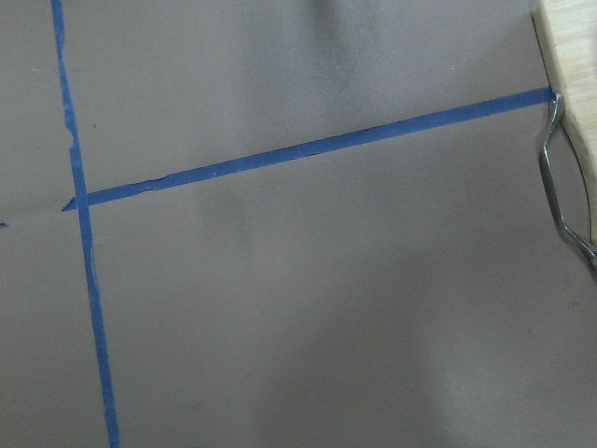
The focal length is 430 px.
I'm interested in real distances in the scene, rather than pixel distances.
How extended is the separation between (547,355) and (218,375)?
0.225 metres

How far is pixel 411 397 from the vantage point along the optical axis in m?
0.293

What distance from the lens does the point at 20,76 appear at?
36.4 centimetres

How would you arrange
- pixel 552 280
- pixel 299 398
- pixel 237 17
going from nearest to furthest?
pixel 552 280 → pixel 299 398 → pixel 237 17

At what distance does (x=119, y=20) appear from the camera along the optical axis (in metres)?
0.349

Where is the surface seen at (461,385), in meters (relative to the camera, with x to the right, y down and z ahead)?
(0.108, 0.108, 0.288)

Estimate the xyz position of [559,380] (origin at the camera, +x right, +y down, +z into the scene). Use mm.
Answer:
(167, 102, 277)

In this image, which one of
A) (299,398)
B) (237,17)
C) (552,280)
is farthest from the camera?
(237,17)

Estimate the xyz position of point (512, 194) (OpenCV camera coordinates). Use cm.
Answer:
(14.2, -1.9, 28.8)

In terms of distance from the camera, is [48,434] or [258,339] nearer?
[258,339]

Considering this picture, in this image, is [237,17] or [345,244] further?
[237,17]

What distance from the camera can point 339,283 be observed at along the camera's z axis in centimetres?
30.6

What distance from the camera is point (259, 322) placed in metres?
0.315

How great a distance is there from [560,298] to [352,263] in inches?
5.35

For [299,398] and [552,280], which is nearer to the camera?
[552,280]

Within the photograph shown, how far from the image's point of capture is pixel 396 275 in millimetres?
299

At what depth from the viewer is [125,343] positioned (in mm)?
334

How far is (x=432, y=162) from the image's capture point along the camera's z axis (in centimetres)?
29.9

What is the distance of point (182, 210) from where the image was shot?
0.331 metres

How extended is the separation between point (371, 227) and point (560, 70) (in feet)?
0.509

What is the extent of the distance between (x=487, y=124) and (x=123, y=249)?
0.283m

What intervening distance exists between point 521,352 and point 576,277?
60 millimetres

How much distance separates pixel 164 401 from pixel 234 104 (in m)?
0.231
